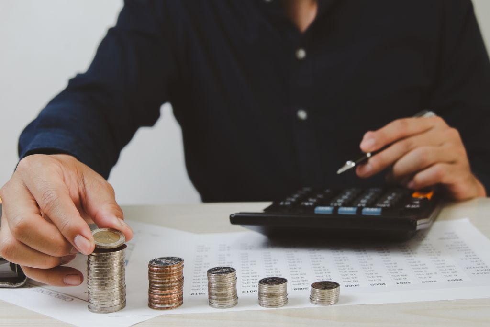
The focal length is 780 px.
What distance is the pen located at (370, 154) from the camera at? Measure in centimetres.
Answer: 75.9
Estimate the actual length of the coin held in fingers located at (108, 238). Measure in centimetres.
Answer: 2.2
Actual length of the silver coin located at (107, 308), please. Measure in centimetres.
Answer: 2.4
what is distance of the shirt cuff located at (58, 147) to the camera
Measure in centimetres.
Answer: 66.4
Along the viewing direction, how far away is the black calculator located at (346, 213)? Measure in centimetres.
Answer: 63.5
